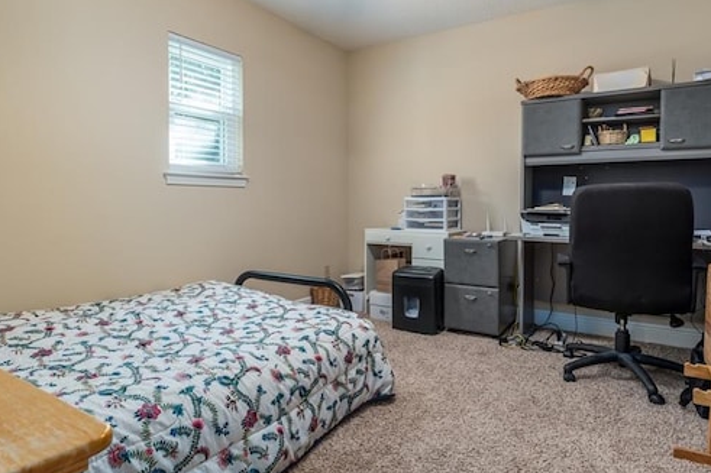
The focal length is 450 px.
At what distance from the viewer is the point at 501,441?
1.84m

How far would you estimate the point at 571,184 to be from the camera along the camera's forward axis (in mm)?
3352

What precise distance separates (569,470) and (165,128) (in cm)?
275

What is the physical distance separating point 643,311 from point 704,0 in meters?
2.19

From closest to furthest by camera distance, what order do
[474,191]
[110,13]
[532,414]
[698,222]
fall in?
[532,414]
[110,13]
[698,222]
[474,191]

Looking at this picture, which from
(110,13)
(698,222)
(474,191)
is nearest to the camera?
(110,13)

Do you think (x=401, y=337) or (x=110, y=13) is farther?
(x=401, y=337)

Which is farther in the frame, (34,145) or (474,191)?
(474,191)

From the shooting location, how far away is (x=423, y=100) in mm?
3994

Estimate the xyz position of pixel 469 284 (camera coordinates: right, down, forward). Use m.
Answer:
(0.83, 0.34, 3.28)

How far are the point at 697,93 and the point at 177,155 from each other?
3.24 metres

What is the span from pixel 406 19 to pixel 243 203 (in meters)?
1.99

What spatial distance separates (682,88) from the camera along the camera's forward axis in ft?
8.76

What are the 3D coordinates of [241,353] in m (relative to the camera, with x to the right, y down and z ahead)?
(-0.43, 0.44, 1.71)

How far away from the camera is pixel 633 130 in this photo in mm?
3024

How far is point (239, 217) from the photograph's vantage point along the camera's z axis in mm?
3351

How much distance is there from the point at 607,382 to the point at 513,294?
1.13 m

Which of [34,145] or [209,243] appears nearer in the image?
[34,145]

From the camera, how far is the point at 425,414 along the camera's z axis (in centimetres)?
209

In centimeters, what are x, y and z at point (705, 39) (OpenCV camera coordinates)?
(230, -129, 289)

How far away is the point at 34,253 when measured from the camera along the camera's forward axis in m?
2.27

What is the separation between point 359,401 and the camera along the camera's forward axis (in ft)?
6.85

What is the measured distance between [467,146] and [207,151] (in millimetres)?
2106
